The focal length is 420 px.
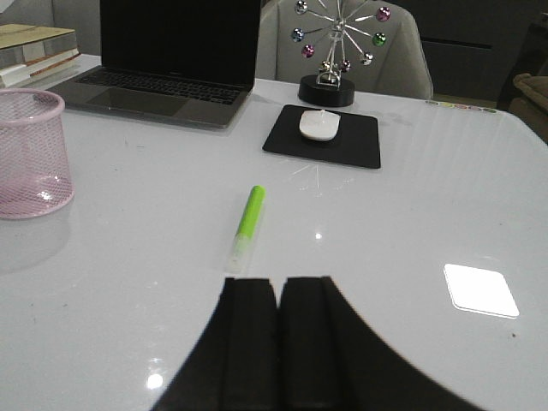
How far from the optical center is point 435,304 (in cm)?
35.3

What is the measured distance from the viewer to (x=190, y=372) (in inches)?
3.08

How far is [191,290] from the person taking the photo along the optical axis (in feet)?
1.120

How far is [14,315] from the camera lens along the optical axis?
305 millimetres

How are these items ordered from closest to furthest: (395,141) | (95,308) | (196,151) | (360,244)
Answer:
1. (95,308)
2. (360,244)
3. (196,151)
4. (395,141)

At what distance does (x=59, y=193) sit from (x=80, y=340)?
7.02 inches

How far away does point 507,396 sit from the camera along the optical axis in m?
0.284

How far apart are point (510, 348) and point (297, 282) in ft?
0.936

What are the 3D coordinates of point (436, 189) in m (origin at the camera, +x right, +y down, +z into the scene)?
(0.206, -0.008, 0.530)

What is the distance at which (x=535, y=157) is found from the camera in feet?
2.149

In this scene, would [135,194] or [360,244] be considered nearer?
[360,244]

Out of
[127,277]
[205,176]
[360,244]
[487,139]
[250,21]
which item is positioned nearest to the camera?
[127,277]

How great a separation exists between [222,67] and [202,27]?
0.249ft

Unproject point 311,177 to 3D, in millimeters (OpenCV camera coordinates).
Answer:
(50, -23, 527)

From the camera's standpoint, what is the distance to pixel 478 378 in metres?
0.295

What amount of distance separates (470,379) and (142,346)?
0.745 feet

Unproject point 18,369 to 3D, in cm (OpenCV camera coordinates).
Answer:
(-16.0, 11.0, 26.9)

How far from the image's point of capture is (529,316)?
1.153 feet

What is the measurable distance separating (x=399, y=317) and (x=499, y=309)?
0.091m

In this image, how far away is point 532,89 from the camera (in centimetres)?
145.6

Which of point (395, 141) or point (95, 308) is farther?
point (395, 141)

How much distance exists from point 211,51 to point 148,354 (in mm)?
625

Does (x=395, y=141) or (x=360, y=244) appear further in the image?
(x=395, y=141)
